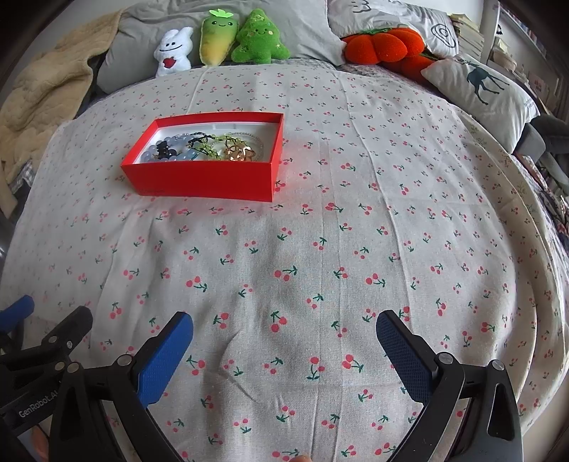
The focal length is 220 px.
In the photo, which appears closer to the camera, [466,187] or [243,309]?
[243,309]

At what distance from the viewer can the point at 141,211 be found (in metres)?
0.21

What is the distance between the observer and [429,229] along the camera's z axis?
0.697 feet

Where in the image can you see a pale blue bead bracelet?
(184, 154)

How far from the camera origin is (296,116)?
313 millimetres

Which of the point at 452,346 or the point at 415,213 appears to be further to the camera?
the point at 415,213

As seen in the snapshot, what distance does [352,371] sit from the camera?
0.461ft

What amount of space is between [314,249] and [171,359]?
149 millimetres

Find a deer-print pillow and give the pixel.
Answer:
(479,86)

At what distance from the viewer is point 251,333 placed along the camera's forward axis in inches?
6.22

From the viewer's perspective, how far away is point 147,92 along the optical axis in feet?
1.06

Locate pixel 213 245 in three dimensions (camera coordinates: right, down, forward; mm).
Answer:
(-66, -4, 195)

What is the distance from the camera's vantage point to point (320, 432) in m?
0.11

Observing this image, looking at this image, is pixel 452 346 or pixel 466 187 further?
pixel 466 187

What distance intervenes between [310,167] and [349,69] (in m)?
0.61

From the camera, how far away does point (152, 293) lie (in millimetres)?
170

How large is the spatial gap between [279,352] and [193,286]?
9.1cm

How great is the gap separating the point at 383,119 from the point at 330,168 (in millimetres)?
209

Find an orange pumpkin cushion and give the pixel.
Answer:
[384, 47]

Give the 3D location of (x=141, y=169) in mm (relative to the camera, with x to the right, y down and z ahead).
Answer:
(-154, -86, 186)
